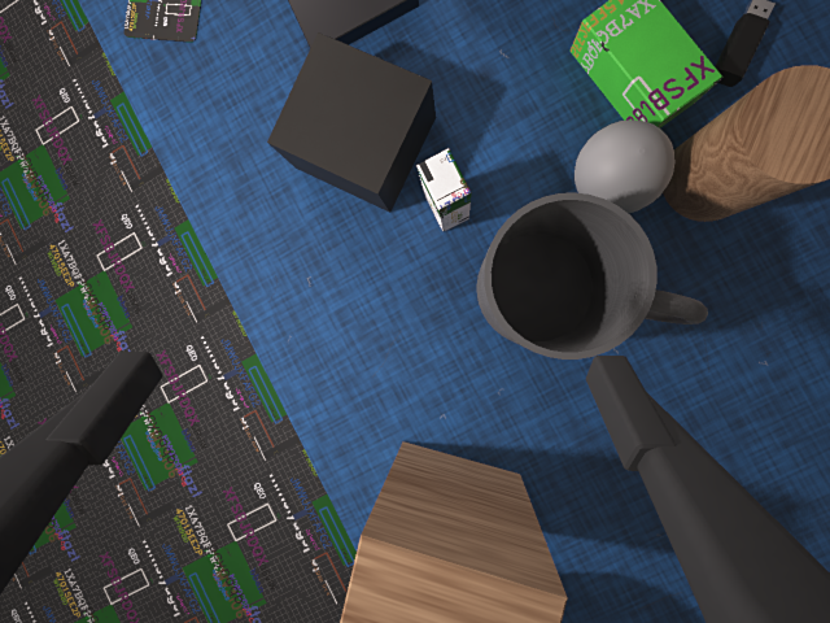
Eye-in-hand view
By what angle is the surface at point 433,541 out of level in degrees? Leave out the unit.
90
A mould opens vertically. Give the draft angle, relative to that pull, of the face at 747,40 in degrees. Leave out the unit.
90
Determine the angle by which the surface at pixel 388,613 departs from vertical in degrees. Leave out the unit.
90
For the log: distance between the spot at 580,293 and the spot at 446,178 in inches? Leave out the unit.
4.3
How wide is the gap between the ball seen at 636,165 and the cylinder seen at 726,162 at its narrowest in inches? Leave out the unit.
0.3
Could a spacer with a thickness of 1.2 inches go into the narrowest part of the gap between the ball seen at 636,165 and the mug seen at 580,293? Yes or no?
No.
